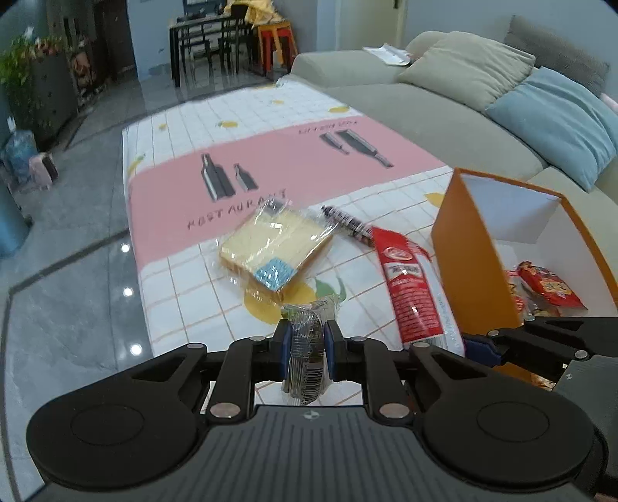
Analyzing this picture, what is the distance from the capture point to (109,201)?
1106 millimetres

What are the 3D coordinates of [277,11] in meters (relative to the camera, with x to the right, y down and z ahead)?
(-0.346, -2.602, 2.185)

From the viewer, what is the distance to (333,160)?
20.76 inches

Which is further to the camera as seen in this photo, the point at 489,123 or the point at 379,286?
the point at 489,123

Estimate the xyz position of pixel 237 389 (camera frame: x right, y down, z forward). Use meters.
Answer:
(-0.019, 0.034, 0.068)

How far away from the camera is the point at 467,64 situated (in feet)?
2.58

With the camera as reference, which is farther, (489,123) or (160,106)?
(160,106)

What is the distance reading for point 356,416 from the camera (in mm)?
59

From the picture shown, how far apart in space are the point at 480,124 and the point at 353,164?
53.8 centimetres

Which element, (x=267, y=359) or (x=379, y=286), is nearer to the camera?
(x=267, y=359)

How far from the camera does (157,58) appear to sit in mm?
3138

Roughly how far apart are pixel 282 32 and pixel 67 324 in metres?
2.77

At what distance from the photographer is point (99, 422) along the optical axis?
0.150 ft

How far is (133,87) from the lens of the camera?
9.174 feet

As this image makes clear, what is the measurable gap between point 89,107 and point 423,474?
4.22 m

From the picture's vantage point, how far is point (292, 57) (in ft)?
7.67

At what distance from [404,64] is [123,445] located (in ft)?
4.68

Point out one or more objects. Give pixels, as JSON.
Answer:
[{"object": "clear-wrapped snack", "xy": [309, 347]}]
